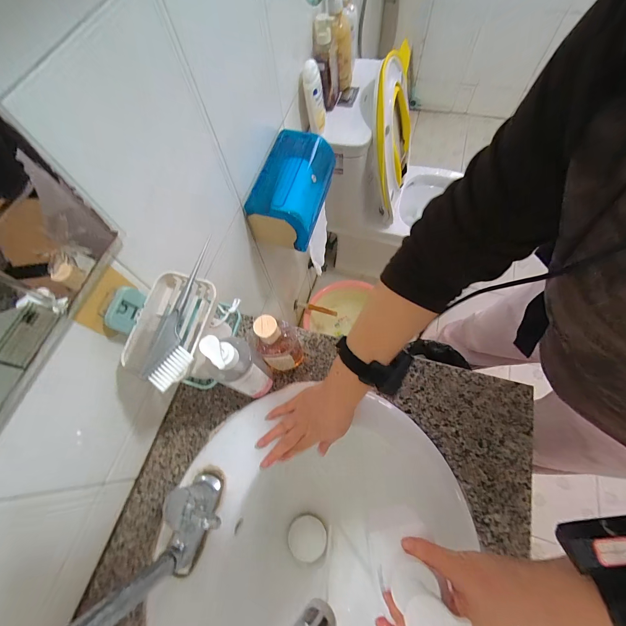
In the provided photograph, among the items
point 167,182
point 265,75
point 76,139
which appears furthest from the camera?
point 265,75

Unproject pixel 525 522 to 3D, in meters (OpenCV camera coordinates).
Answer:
(0.298, 0.294, 0.429)

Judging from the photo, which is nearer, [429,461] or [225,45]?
[429,461]

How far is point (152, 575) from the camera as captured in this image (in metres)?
0.346

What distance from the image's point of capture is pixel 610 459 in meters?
0.467

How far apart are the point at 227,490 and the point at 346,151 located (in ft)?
2.719

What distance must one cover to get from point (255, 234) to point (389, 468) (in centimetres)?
52.9

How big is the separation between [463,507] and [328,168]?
71.9 cm

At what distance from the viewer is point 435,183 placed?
1.233 m

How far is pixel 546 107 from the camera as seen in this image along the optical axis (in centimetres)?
22.8

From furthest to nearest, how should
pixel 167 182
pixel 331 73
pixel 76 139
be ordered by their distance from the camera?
pixel 331 73, pixel 167 182, pixel 76 139

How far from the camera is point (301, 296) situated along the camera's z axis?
145.0cm

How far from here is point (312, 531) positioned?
0.534 metres

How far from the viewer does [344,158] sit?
0.854m

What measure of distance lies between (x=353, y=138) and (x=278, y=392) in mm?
921

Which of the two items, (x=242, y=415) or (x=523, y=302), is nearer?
(x=242, y=415)

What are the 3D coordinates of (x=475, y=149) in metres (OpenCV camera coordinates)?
(1.003, -1.008, 1.890)

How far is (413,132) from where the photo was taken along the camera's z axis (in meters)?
1.846

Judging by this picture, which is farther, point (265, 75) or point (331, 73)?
point (331, 73)

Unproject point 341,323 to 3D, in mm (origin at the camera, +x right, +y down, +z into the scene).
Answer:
(128, 47, 1380)

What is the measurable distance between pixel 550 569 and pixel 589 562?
4.0 centimetres

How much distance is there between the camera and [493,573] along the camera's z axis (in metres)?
0.289

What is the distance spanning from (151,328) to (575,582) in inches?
19.98
